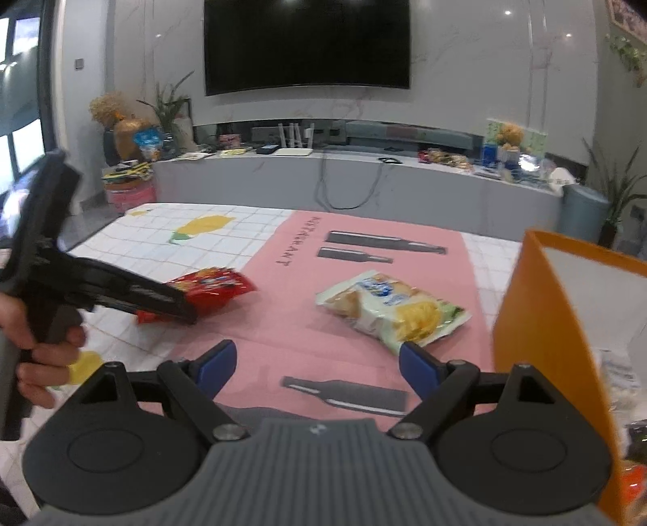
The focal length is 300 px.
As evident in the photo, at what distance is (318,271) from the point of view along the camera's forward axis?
1.198 feet

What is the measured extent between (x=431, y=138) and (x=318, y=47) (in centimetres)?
79.2

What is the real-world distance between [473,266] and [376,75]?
134.4cm

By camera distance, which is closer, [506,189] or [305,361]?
[305,361]

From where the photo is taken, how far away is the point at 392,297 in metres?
0.281

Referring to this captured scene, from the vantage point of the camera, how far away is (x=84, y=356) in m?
0.233

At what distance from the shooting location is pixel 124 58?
1557mm

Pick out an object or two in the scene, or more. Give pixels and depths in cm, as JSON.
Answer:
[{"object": "grey counter", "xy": [364, 182], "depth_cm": 144.4}, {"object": "pale biscuit bag", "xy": [388, 307], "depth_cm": 26.1}, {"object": "orange box", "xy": [538, 323], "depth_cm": 16.0}]

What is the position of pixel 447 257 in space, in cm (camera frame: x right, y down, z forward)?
(17.6, -2.1, 39.3)

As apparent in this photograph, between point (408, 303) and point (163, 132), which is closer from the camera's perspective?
point (408, 303)

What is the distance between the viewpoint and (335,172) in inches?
57.31

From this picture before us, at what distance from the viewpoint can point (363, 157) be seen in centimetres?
147.2

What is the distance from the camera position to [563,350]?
4.66 inches

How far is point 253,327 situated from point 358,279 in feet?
0.402

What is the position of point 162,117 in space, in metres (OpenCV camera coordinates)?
(-1.050, -1.038, 1.632)

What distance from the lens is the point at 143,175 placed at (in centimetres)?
166.2

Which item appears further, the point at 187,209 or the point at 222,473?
the point at 187,209

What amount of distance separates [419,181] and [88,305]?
4.710 ft
